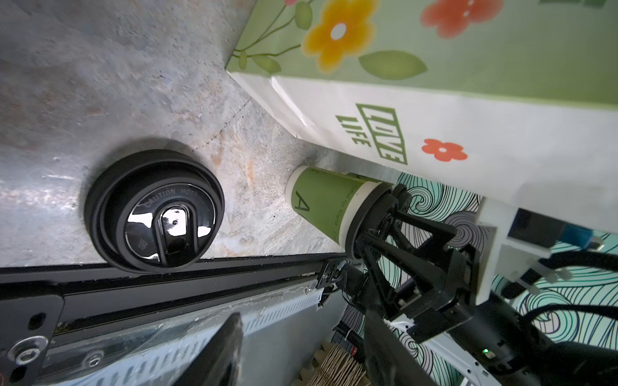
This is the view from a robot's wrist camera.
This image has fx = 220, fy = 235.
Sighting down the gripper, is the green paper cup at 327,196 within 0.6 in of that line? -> no
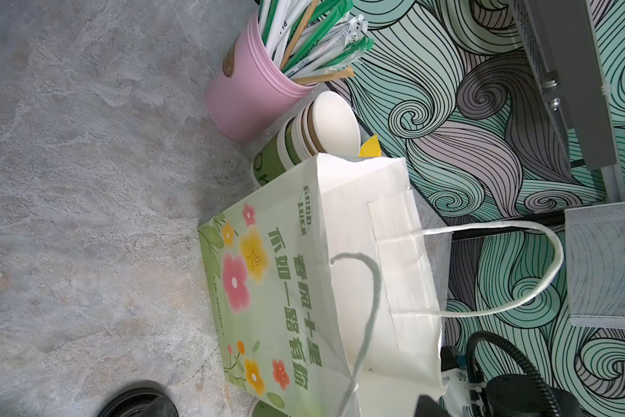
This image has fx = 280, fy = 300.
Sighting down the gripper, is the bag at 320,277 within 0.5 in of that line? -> no
